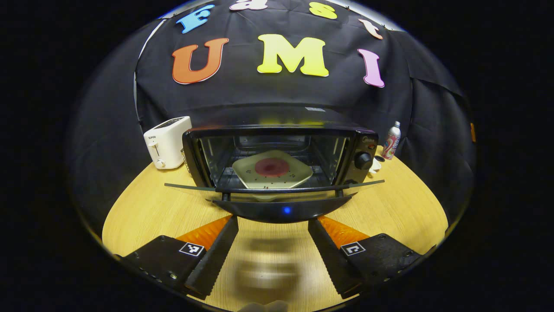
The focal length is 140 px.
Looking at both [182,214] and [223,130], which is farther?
[182,214]

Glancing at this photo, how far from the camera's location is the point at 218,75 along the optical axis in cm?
47.1

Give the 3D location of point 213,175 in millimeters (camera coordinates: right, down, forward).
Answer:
(-119, 35, 244)

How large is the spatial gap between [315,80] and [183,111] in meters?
0.634

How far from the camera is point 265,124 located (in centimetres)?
19.0

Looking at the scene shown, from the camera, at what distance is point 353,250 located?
0.061 m

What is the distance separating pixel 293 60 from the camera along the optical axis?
468mm

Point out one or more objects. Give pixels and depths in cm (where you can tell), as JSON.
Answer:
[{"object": "wooden worktop", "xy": [143, 208]}, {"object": "pale square plate", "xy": [272, 170], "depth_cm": 29.4}]

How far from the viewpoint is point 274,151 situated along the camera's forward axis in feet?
1.122

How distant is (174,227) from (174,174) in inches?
8.40

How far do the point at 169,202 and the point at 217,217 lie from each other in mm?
147

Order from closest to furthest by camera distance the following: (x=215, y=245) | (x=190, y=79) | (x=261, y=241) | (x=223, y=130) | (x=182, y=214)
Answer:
(x=215, y=245) → (x=223, y=130) → (x=261, y=241) → (x=182, y=214) → (x=190, y=79)

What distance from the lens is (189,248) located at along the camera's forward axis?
61 mm

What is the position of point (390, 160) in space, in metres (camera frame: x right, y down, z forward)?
(0.477, 0.010, 0.427)

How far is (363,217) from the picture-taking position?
0.759ft

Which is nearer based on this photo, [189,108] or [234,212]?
[234,212]

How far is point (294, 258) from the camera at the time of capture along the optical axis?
170mm

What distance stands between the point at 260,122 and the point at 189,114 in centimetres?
53.4
